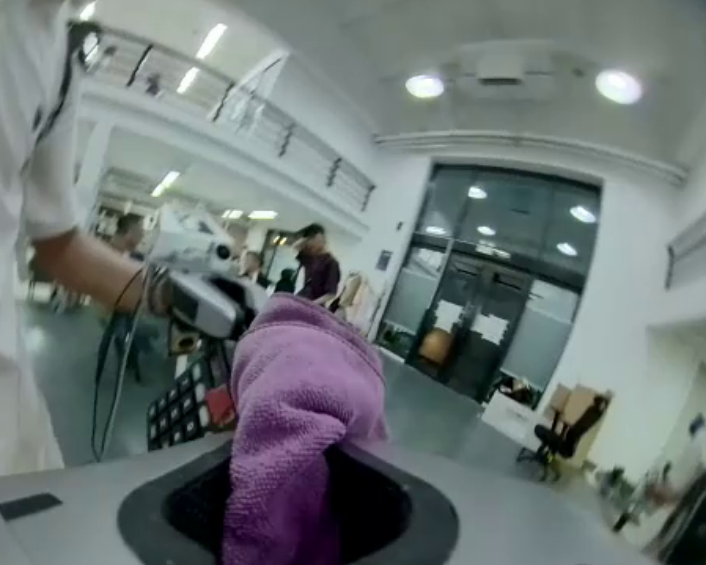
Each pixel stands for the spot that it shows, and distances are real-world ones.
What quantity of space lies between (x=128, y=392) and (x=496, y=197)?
5968 mm

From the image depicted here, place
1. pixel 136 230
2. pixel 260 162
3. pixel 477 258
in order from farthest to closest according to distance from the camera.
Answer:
pixel 477 258, pixel 260 162, pixel 136 230

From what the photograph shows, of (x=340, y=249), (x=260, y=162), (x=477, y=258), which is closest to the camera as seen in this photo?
(x=260, y=162)

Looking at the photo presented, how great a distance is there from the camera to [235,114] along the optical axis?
3.149 meters

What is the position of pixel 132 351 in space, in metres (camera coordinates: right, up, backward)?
(-1.668, -0.502, -1.266)

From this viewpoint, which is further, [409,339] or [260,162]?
[409,339]

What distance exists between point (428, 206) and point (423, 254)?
3.404ft

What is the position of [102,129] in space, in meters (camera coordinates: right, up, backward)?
(-2.669, 1.938, -1.553)

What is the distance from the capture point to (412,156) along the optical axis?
205.06 inches

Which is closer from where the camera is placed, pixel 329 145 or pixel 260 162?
pixel 260 162

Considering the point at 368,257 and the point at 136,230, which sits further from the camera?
the point at 368,257

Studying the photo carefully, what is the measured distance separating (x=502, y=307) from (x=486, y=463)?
8.783ft

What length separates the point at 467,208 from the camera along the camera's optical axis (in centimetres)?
466.2

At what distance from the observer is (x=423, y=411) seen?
2909 millimetres

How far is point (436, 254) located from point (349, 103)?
3.582 metres

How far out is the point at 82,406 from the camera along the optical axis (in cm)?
75.2

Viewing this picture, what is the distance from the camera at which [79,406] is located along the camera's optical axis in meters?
0.735

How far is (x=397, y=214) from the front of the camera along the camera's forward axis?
5.185 m

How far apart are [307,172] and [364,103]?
6.638 feet

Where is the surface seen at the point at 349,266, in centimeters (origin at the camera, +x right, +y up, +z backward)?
(-6.6, 36.8, -559.3)

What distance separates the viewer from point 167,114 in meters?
2.119

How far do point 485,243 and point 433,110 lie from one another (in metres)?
2.667

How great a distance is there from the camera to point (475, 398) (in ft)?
12.892
